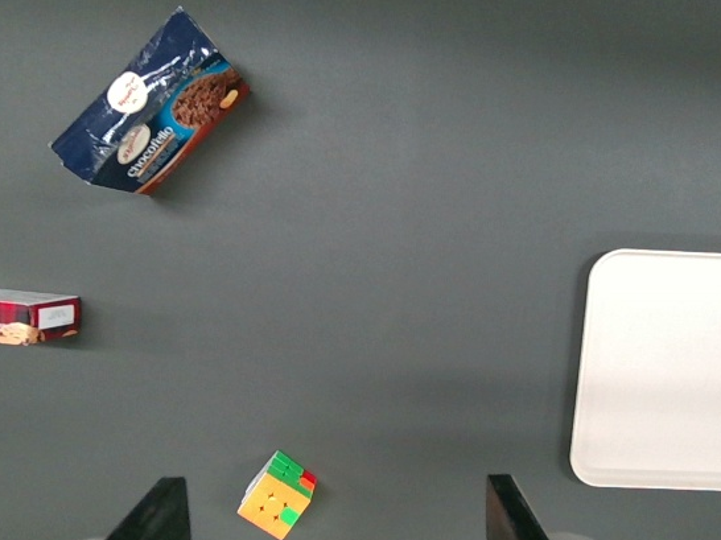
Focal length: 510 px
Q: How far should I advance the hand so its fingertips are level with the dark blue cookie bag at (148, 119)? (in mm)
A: Roughly 292 mm.
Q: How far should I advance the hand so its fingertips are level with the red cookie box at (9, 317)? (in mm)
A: Roughly 311 mm.
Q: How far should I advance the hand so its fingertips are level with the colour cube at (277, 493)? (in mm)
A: Roughly 325 mm.
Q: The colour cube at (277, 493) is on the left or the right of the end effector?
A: Left!
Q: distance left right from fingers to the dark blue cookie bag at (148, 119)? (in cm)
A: Probably 17.1 cm to the left.
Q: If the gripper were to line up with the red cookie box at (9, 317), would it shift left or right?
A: The answer is left.
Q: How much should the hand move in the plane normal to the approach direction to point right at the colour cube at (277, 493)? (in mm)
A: Go 80 mm to the left and 185 mm down.
